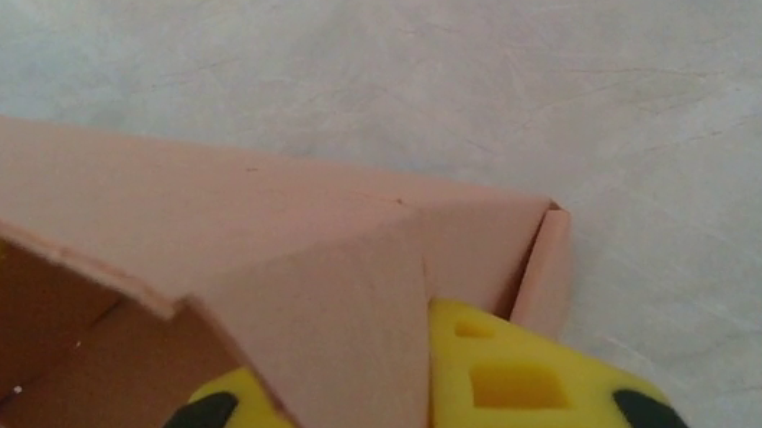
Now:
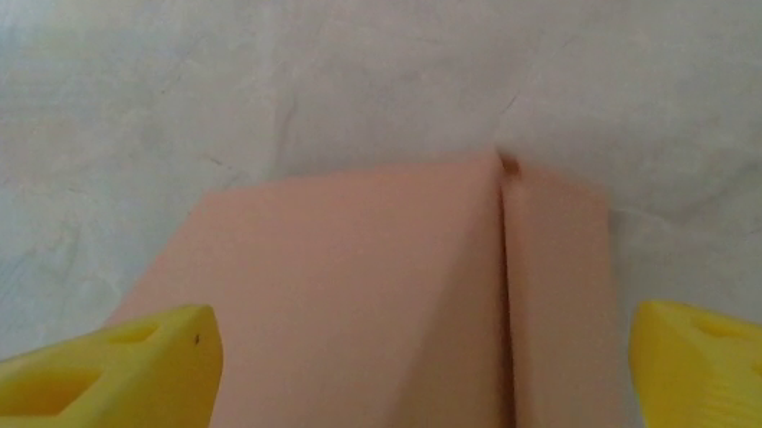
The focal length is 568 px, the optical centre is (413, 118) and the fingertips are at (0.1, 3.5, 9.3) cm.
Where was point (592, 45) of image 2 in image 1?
[627, 201]
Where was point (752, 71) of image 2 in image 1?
[751, 261]
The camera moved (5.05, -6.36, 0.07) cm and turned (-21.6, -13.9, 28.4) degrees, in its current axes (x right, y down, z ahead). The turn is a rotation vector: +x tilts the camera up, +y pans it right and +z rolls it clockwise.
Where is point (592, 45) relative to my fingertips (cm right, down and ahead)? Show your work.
Match in image 1: (627, 201)
Lens distortion: small
Without the rotation = (627, 201) rotated by (21.6, 13.9, -28.4) degrees = (777, -188)
Disparity in y = -188 - 45 = -233 px
Pixels from centre = -188 - 118 = -306 px
Depth = (focal length * move down - pixels from centre * move ahead) / disparity = (568 * (-6.36) - (-306) * 0.07) / (-233) = (-3612.48 - (-21.42)) / (-233) = -3591.06 / (-233) = 15.4 cm
Right of the camera = (x - centre x) * depth / focal length = (592 - 413) * 15.4 / 568 = 4.9 cm
Down from the camera = (y - centre y) * depth / focal length = (45 - 118) * 15.4 / 568 = -2.0 cm
Offset = (right, down, depth) - fingertips = (4.9, -2.0, 15.4) - (0.1, 3.5, 9.3) = (4.8, -5.5, 6.1) cm
Between the fingers? no
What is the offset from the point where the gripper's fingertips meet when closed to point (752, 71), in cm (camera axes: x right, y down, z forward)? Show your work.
Match in image 1: (751, 261)
Lens distortion: small
Without the rotation = (751, 261) rotated by (21.6, 13.9, -28.4) degrees = (967, -206)
Disparity in y = -206 - 71 = -277 px
Pixels from centre = -206 - 118 = -324 px
Depth = (focal length * move down - pixels from centre * move ahead) / disparity = (568 * (-6.36) - (-324) * 0.07) / (-277) = (-3612.48 - (-22.68)) / (-277) = -3589.8 / (-277) = 13.0 cm
Right of the camera = (x - centre x) * depth / focal length = (752 - 413) * 13.0 / 568 = 7.8 cm
Down from the camera = (y - centre y) * depth / focal length = (71 - 118) * 13.0 / 568 = -1.1 cm
Offset = (right, down, depth) - fingertips = (7.8, -1.1, 13.0) - (0.1, 3.5, 9.3) = (7.7, -4.6, 3.7) cm
Between the fingers? no
